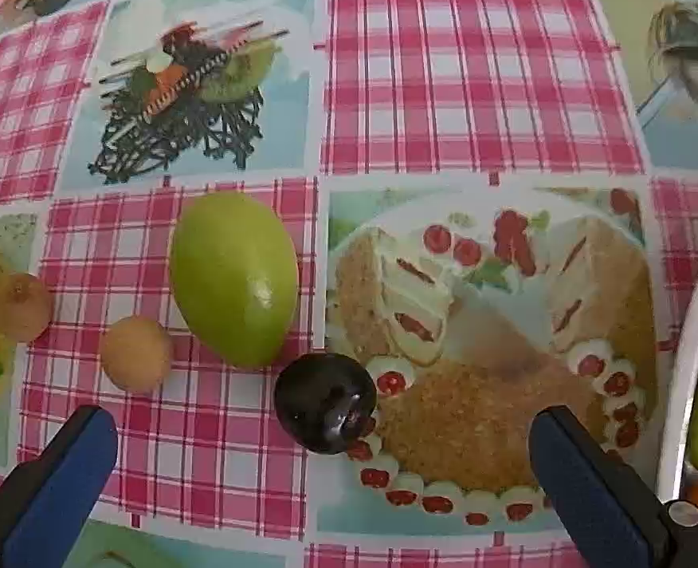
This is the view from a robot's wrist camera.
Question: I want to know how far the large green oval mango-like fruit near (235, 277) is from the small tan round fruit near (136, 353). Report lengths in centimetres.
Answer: ~4 cm

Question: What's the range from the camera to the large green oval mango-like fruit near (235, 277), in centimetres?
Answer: ~13 cm

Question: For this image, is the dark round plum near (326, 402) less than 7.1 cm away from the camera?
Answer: no

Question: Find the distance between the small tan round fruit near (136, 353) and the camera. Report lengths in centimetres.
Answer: ~14 cm

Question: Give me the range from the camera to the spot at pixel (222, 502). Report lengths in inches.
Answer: ~6 in

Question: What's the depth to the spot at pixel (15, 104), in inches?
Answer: ~8 in

